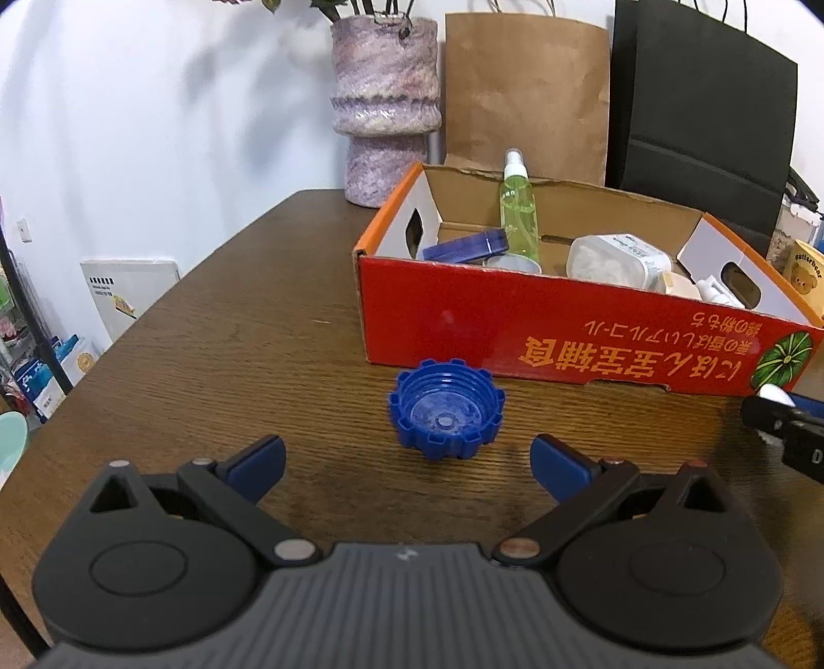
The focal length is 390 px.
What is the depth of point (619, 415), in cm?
19.3
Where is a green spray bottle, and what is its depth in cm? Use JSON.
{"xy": [518, 206], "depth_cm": 30.8}
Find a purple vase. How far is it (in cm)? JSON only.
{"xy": [387, 108], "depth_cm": 36.2}
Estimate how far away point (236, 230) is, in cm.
63.9
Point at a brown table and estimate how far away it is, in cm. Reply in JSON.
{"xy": [247, 330], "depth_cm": 25.5}
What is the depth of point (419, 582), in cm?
5.2
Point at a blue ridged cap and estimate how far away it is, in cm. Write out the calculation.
Pixel: (446, 409)
Opposite edges: (389, 411), (504, 407)
Size in the image = √((504 − 389)² + (411 − 407)²) = 115 px
Real size ≈ 5.3 cm
Distance from the camera = focal length × real size / size in the image = 390 × 5.3 / 115 = 18.0 cm
